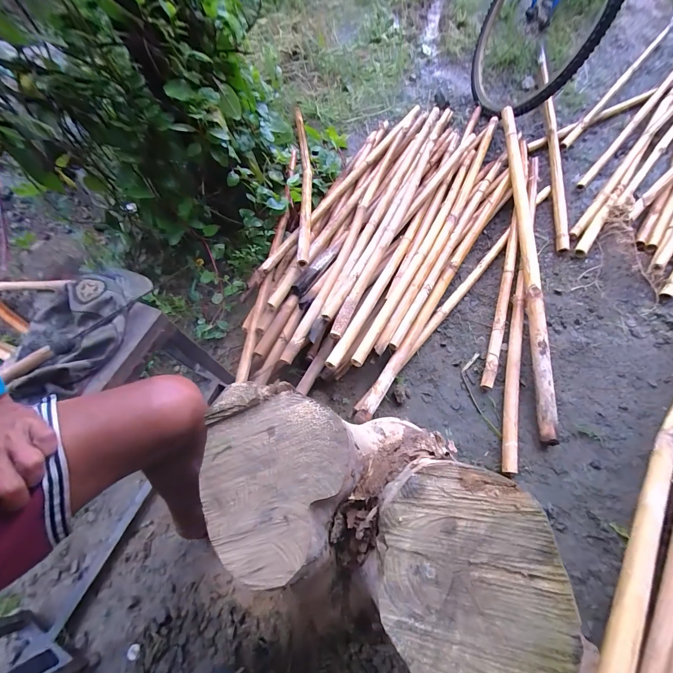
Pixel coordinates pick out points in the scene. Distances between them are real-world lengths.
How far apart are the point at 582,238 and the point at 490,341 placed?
49.3 cm

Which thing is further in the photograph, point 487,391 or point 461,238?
point 461,238

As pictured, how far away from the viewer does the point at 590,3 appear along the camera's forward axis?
4.959 feet

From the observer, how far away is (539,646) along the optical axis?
0.30 meters

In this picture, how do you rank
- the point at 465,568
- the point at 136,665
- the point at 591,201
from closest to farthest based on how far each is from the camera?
the point at 465,568 → the point at 136,665 → the point at 591,201

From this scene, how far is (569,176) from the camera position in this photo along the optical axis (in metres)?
1.16

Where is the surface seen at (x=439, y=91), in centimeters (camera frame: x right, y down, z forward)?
(47.3, -112.5, 146.5)

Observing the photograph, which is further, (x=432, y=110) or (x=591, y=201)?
(x=432, y=110)

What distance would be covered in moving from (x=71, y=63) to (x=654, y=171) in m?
1.74

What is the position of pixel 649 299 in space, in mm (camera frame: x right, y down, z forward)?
(884, -105, 890)

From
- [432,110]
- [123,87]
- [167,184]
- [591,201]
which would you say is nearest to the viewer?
[123,87]

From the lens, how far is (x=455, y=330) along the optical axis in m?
0.92

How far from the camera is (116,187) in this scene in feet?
3.08

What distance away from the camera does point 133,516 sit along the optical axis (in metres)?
0.80

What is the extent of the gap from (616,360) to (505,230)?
20.05 inches

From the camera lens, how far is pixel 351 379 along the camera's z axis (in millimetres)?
893

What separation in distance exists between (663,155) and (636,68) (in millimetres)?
572

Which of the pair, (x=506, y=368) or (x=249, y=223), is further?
(x=249, y=223)

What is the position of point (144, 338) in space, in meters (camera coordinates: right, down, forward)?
(-0.312, 0.003, 0.524)

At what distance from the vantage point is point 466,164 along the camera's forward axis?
1180 mm

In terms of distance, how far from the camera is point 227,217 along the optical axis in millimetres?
1079

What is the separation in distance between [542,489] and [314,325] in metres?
0.65

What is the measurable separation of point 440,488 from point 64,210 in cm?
181.9
